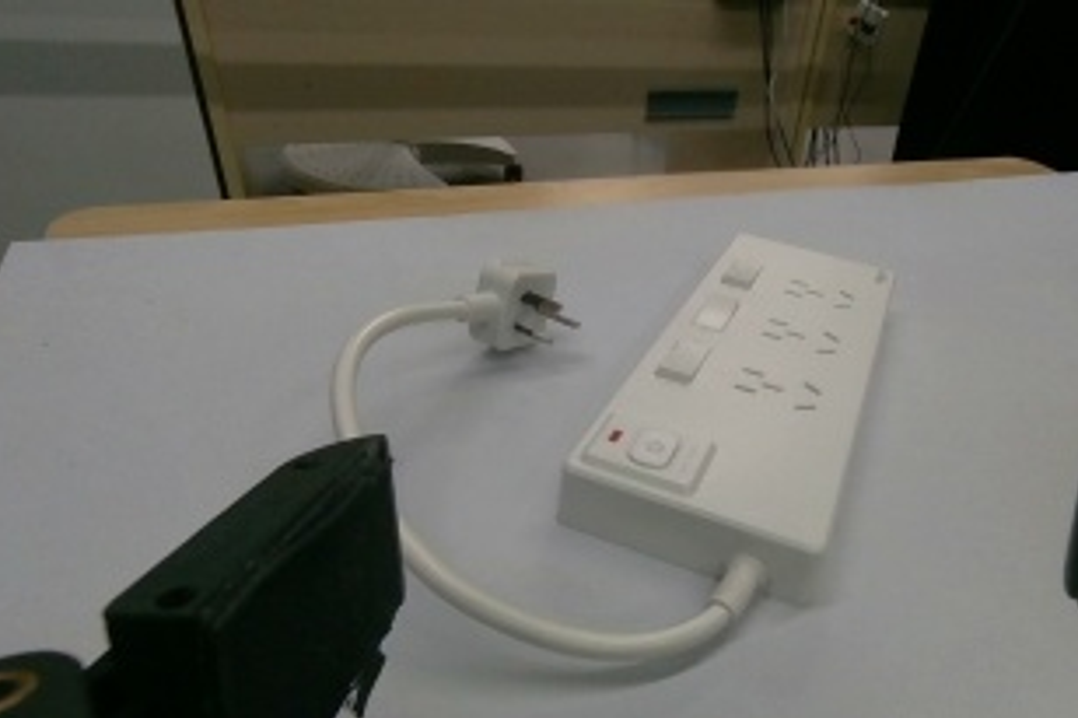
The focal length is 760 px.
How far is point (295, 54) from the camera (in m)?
1.259
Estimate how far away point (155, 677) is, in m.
0.060
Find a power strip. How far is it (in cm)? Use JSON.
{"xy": [705, 467], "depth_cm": 24.8}
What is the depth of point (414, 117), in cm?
138.7
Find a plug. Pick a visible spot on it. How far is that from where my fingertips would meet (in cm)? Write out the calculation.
Where the fingertips would meet: pixel (716, 471), depth ≈ 11.4 cm
Plug: pixel (519, 285), depth ≈ 31.0 cm
Ahead = object depth - fingertip depth = 31.0 - 11.4 = 19.6 cm
Right of the fingertips ≈ -6.4 cm
Down from the fingertips ≈ -6.3 cm
Total distance = √(ahead² + right² + down²) = √(19.6² + (-6.4)² + (-6.3)²) = 21.6 cm
